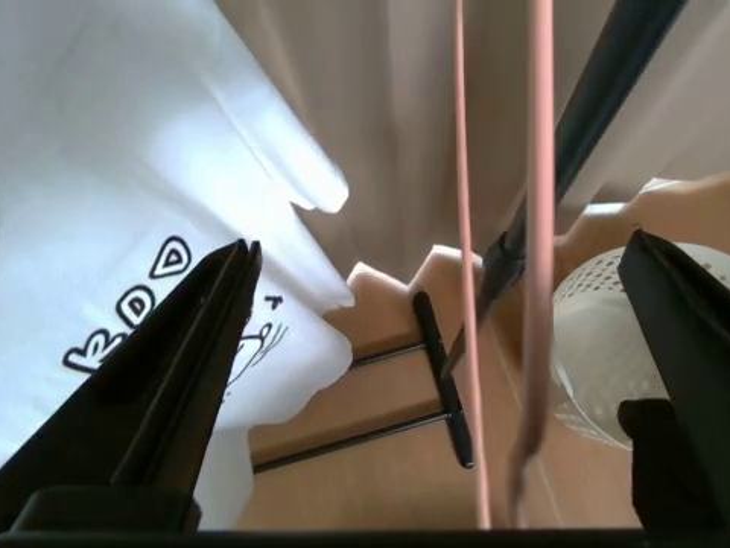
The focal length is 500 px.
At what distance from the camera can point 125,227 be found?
31.0 cm

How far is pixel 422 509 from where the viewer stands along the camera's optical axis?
3.468ft

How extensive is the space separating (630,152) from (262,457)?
99.7 centimetres

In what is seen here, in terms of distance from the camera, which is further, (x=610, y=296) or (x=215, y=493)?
(x=610, y=296)

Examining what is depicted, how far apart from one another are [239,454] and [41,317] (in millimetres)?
528

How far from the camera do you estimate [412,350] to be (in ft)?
3.812

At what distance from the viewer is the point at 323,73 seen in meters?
0.489

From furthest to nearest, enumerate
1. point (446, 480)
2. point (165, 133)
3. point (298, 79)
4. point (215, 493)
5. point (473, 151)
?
point (446, 480) > point (473, 151) > point (215, 493) > point (298, 79) > point (165, 133)

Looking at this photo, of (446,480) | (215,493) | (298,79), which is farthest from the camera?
(446,480)

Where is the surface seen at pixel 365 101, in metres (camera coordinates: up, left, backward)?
(0.183, -0.002, -0.529)

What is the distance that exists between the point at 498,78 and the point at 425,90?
131mm

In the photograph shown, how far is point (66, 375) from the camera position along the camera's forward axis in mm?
320

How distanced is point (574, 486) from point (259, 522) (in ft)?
2.244

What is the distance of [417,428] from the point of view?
1.111 meters

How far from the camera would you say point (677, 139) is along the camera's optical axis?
92.3 cm

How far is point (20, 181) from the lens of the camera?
24.3 cm

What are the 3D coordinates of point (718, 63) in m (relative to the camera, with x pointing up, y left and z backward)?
(0.309, -0.517, -0.680)

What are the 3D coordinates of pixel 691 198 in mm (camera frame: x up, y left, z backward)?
(202, -875, -1257)

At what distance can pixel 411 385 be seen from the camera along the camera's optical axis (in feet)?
3.740

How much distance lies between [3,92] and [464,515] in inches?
42.48

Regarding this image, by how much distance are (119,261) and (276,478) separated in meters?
0.911

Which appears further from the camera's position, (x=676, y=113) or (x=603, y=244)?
(x=603, y=244)

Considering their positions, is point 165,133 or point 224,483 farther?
point 224,483
